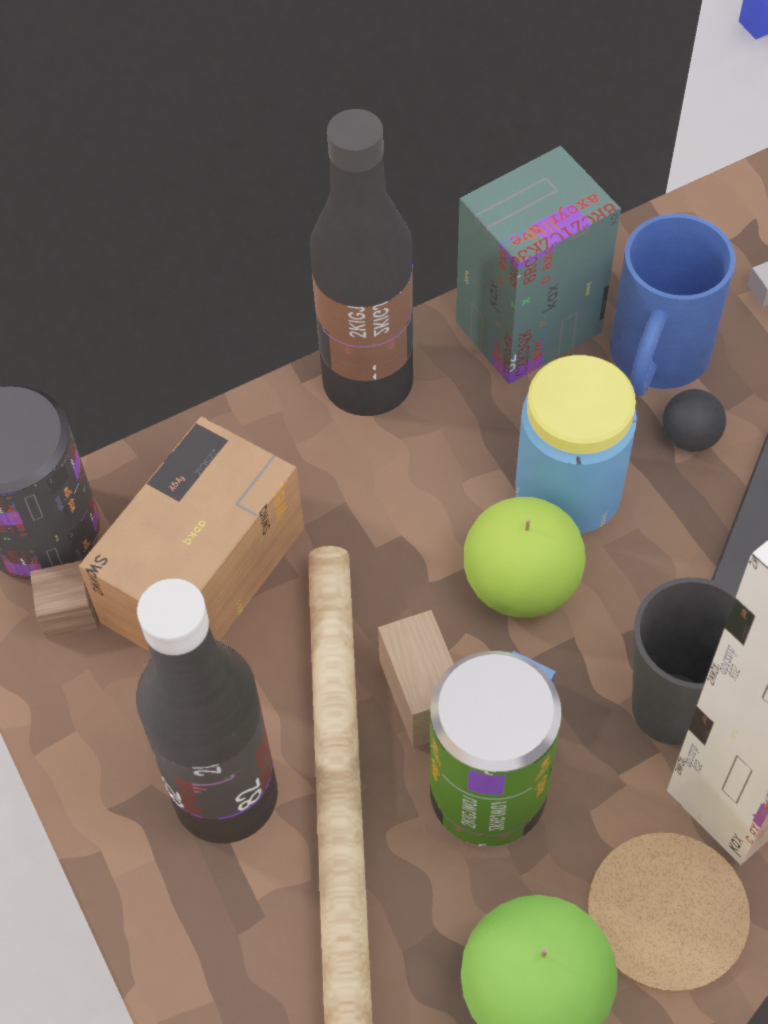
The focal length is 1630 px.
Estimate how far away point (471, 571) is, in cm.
94.9
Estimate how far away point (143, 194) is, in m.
1.375
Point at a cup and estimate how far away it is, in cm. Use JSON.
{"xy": [679, 649], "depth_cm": 93.2}
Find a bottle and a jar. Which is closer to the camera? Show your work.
Bottle: at (203, 719), depth ≈ 78.0 cm
Jar: at (577, 438), depth ≈ 91.6 cm
Depths: 78.0 < 91.6
Closer to the camera: bottle
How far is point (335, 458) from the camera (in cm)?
104.0
